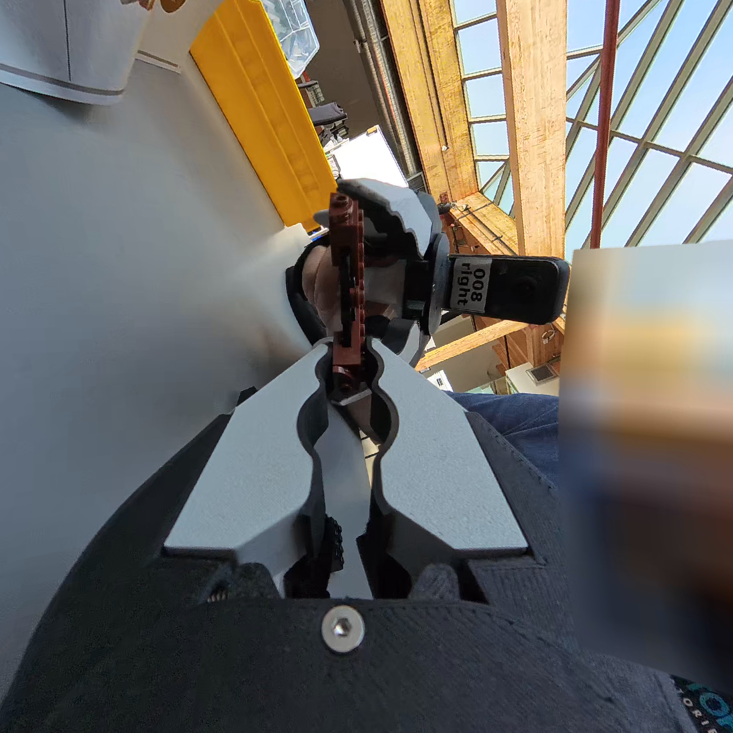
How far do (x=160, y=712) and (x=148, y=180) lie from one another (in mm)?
266

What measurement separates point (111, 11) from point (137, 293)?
0.419ft

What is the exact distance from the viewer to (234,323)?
0.261 metres

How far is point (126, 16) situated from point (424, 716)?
27.4 cm

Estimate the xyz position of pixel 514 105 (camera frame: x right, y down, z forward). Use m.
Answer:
(1.531, -2.705, 3.912)

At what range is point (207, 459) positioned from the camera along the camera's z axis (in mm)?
80

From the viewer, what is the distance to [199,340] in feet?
0.680

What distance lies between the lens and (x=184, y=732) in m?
0.040

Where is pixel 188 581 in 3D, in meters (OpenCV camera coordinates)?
(-0.029, 0.035, 0.057)

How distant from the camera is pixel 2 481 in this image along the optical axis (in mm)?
89

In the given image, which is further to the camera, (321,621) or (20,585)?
(20,585)

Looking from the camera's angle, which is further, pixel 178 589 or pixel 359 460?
pixel 359 460

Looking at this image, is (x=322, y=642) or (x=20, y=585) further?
(x=20, y=585)

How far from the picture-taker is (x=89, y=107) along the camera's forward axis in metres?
0.194

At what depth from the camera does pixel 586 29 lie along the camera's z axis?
4872 millimetres

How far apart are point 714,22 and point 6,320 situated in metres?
7.006

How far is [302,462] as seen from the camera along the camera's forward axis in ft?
0.262

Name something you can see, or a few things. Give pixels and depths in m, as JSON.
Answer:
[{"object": "model", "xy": [349, 280], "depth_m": 0.127}]
